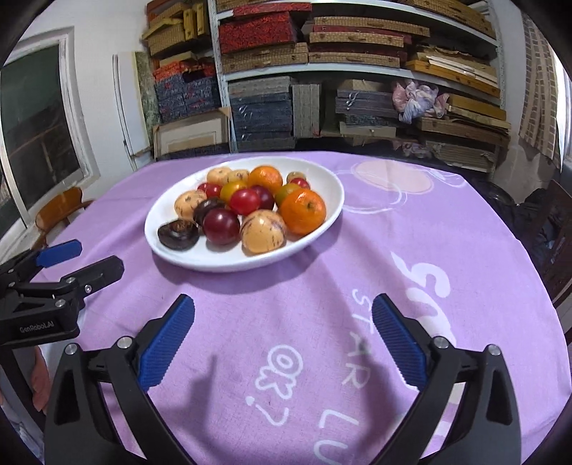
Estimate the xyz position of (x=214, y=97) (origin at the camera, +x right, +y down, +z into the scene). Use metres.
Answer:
(-0.463, -0.940, 1.234)

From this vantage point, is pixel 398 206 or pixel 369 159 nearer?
pixel 398 206

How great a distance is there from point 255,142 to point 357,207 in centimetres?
126.3

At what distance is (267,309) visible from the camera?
177 millimetres

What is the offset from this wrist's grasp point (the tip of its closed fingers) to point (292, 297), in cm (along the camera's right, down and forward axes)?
(0.7, 1.6, 5.4)

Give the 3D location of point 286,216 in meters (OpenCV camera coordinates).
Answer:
(0.003, -0.019, 0.217)

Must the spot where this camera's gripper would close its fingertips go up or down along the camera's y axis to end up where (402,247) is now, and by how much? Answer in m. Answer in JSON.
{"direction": "up", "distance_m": 0.024}

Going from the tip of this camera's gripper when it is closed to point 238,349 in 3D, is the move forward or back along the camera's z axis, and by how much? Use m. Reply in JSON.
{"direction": "forward", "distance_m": 0.021}

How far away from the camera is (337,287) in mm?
181

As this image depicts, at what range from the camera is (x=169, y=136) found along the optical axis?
4.299 ft

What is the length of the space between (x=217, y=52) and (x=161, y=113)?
0.700 metres

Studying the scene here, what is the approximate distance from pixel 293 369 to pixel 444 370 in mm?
110

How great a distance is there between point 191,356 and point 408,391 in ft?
0.536

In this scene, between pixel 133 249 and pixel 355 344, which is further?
pixel 133 249

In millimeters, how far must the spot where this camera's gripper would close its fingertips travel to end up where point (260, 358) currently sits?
59

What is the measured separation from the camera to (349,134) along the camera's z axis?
3.841 feet

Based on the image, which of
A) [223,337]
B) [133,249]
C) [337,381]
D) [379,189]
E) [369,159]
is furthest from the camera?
[369,159]

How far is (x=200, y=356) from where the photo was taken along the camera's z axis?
145 mm

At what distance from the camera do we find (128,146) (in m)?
1.190

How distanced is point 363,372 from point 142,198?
0.483 metres

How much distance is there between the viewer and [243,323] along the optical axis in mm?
169

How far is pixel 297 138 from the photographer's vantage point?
132.4 cm

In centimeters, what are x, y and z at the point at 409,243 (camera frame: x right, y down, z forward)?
(14.4, 0.8, 22.2)

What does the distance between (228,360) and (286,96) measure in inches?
53.79

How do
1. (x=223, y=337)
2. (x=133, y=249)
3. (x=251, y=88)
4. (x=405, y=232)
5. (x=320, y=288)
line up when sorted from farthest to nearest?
(x=251, y=88), (x=133, y=249), (x=405, y=232), (x=320, y=288), (x=223, y=337)

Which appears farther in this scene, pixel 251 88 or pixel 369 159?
pixel 251 88

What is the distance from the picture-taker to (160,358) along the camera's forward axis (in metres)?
0.069
